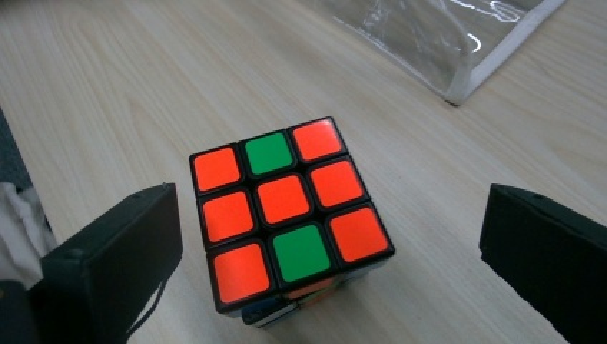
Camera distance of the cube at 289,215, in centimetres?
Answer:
10.2
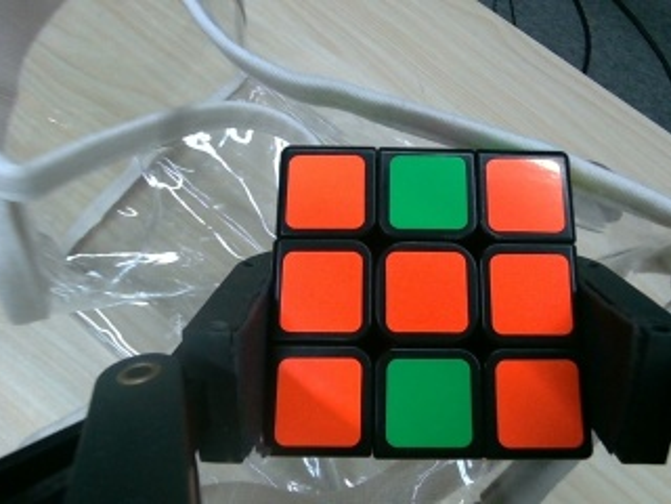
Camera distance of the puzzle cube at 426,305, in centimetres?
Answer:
7.9
